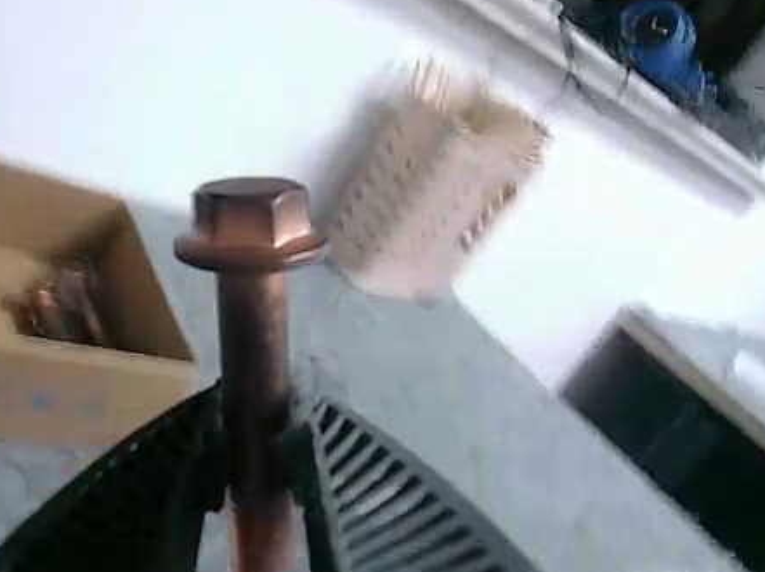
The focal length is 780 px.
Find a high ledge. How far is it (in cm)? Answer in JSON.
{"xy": [509, 7], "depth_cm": 54.5}
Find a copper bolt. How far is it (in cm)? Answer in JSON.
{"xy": [254, 363], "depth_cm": 11.8}
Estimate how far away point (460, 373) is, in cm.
59.7
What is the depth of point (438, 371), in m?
0.579
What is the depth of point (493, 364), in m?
0.648
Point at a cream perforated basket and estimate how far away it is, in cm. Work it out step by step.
Pixel: (431, 198)
Opposite edges: (368, 291), (491, 93)
Size in the image = √((491 - 368)² + (291 - 93)²) = 233 px
True size ≈ 17.8 cm
Distance from the camera = focal length × true size / size in the image = 780 × 17.8 / 233 = 59.6 cm
